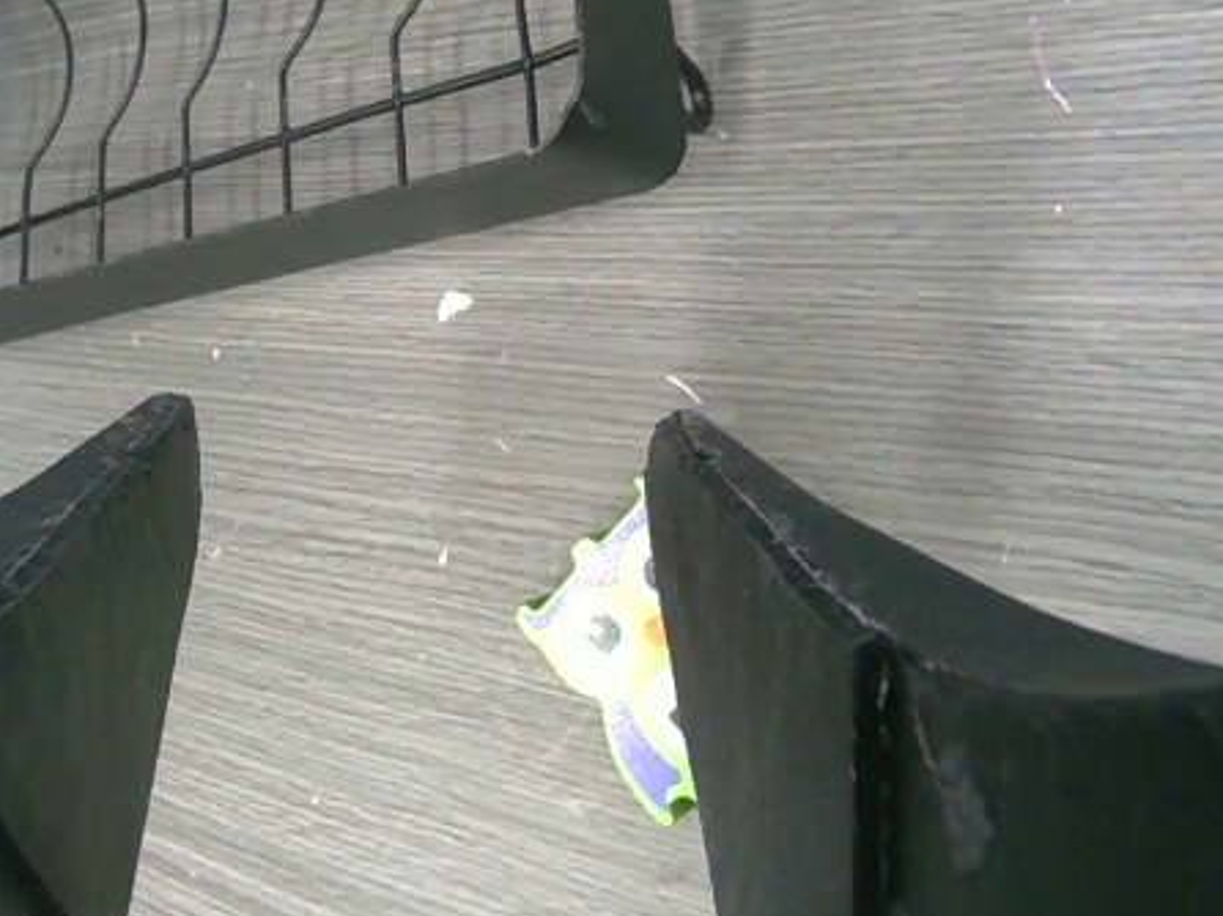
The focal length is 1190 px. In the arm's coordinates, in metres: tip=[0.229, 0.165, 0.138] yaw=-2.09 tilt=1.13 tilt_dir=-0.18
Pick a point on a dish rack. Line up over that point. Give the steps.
Dish rack: pixel (212, 23)
Spot straight below the gripper: (769, 446)
Offset right in the image ≈ -0.161 m
Offset up in the image ≈ 0.127 m
Image right, in the arm's axes = (cos(yaw), sin(yaw)) = (cos(-2.09), sin(-2.09)) = (-0.496, -0.868)
Image up, in the arm's axes = (-sin(yaw), cos(yaw)) = (0.868, -0.496)
Move = offset right · image right + offset up · image up = -0.161 · (-0.496, -0.868) + 0.127 · (0.868, -0.496) = (0.190, 0.077) m
Goal = tip + move = (0.229, 0.165) + (0.190, 0.077) = (0.419, 0.242) m
Distance to move = √(0.190² + 0.077²) = 0.205 m
Lined up already (within 0.02 m)? 0.205 ≥ 0.02, so no
